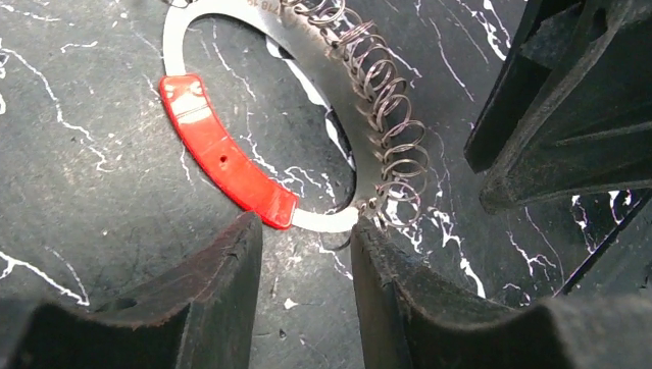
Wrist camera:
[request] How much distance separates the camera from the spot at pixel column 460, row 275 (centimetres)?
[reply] That's 24.2 cm.
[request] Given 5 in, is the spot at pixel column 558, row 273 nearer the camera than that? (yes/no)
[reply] No.
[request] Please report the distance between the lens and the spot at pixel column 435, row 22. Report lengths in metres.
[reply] 0.255 m from the camera.
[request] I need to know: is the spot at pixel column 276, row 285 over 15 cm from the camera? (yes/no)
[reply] Yes.
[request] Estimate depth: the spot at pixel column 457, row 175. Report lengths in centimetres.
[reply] Roughly 24.9 cm.
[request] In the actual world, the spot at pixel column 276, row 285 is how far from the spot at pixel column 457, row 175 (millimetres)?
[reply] About 121 mm apart.
